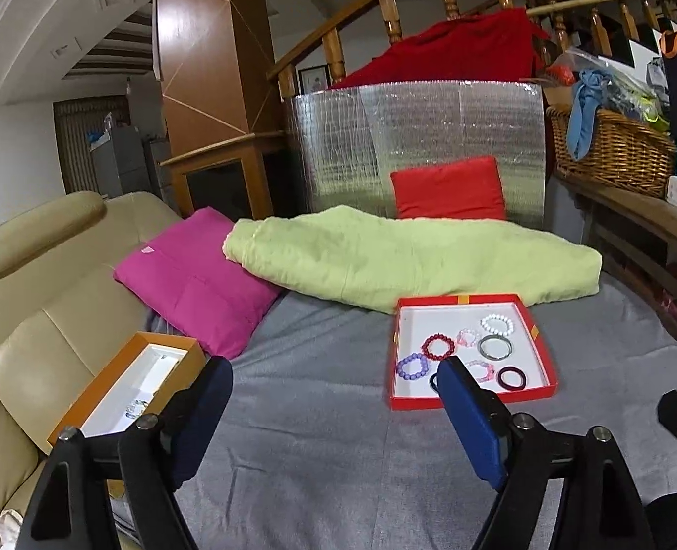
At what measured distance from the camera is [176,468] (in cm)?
6.2

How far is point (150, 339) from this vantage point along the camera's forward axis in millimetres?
590

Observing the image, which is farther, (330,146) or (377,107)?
(330,146)

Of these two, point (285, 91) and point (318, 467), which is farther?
point (285, 91)

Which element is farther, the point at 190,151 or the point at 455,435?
the point at 190,151

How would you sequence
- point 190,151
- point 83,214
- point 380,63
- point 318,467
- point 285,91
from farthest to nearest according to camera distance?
point 285,91, point 190,151, point 380,63, point 83,214, point 318,467

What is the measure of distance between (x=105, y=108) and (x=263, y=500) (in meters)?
5.349

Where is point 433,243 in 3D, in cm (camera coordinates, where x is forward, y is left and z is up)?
(72.2, -23.3, 7.7)

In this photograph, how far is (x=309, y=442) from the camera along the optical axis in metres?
0.384

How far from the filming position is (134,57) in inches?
108.66

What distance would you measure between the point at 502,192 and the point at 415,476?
0.992 metres

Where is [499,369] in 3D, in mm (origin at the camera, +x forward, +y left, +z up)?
(434, -265, -155)

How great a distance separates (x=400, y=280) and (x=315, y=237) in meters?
0.232

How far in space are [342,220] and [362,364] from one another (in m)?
0.485

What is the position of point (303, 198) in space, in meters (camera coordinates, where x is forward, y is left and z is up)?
(1.231, 0.145, 0.317)

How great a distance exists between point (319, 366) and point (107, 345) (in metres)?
0.508

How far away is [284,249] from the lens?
0.650 m

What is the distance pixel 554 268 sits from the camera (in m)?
0.558

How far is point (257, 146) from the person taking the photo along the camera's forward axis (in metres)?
0.970

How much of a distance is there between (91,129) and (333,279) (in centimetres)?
484.1

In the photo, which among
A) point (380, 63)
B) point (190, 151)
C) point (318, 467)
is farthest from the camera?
point (190, 151)

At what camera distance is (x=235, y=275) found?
67.0cm

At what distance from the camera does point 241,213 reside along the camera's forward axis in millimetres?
1089
